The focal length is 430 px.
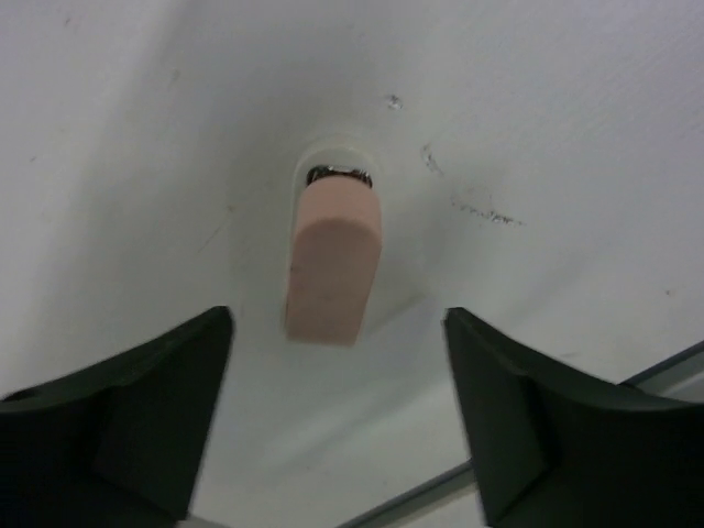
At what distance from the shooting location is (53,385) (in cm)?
8.2

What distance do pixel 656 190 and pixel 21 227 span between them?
21.1 cm

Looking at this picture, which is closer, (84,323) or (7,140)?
(7,140)

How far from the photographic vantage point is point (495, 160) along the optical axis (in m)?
0.132

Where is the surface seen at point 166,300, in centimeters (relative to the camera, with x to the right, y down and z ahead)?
(-7.2, 1.2, 16.4)

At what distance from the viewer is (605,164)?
133 millimetres

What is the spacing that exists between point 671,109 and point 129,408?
0.160 m

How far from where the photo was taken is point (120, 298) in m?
0.163

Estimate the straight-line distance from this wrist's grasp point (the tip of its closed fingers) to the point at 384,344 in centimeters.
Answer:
3.9

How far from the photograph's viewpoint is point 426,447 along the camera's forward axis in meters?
0.229

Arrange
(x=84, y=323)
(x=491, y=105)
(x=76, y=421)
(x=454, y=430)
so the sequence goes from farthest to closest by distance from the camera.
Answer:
(x=454, y=430) > (x=84, y=323) > (x=491, y=105) > (x=76, y=421)

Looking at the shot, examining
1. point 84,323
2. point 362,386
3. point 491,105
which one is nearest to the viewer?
point 491,105

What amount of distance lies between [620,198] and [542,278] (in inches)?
1.49

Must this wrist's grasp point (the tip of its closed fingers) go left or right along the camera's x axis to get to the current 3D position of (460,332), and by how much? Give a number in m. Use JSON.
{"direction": "right", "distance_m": 0.038}

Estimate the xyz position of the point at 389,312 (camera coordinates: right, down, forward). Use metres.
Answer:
(0.014, 0.017, 0.169)

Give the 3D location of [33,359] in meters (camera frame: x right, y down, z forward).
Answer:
(-0.138, 0.038, 0.182)

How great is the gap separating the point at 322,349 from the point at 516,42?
12.9 cm

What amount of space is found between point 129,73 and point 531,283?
14.8 centimetres

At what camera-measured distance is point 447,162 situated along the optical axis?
0.132 meters

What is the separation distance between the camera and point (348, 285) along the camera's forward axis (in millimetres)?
113

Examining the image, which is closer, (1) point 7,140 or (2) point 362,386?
(1) point 7,140

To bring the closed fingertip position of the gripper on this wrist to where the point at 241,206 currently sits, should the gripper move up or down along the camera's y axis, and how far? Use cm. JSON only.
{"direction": "up", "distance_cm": 3.7}

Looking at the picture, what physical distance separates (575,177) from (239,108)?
10.5 centimetres

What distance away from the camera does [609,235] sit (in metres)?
0.149

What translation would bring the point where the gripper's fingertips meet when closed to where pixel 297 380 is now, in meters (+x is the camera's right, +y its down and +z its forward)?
(-0.020, 0.033, 0.044)

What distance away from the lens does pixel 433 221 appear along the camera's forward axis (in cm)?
14.5

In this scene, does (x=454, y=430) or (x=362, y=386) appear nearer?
(x=362, y=386)
